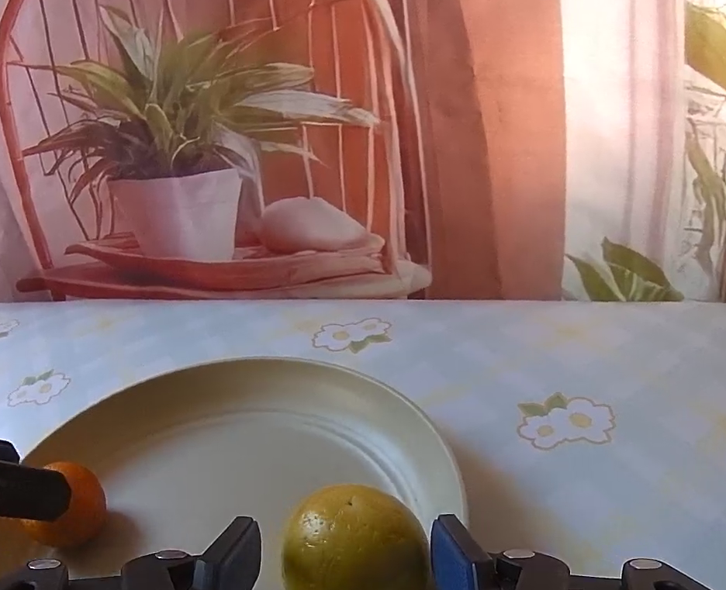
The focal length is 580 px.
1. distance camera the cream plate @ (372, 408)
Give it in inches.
Roughly 9.1 inches.
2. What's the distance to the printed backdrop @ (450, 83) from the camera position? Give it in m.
Around 0.401 meters.
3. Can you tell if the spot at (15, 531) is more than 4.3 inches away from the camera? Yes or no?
yes
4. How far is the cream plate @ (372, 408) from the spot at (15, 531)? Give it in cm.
It's about 16.1 centimeters.
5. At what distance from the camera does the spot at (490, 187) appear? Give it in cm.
That's 43.7 centimeters.
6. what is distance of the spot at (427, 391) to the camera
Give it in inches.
It's about 10.9 inches away.
